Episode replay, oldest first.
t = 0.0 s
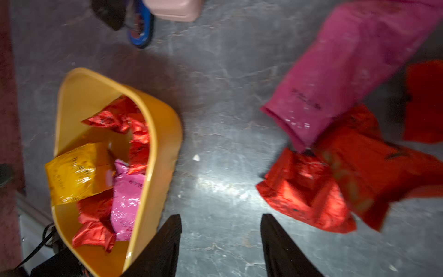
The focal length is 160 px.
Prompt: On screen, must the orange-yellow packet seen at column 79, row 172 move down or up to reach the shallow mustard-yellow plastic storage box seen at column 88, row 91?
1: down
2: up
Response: 2

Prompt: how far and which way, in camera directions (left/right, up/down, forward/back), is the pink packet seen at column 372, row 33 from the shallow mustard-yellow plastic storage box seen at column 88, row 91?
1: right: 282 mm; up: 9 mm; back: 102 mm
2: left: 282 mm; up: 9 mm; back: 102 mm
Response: 1

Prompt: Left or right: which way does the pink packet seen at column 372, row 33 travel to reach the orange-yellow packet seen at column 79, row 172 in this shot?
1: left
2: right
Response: 1

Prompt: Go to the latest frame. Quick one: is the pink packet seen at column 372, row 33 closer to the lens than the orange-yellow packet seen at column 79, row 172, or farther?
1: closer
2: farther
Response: 1

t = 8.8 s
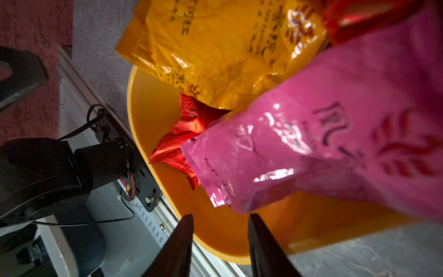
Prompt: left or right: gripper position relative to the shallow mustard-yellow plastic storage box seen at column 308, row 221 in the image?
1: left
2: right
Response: 1

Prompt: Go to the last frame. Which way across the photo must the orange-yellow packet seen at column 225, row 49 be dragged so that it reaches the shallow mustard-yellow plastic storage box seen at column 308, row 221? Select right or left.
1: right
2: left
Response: 1

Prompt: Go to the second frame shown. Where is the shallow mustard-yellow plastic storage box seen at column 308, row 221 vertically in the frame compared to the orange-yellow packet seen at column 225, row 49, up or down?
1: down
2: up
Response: 1

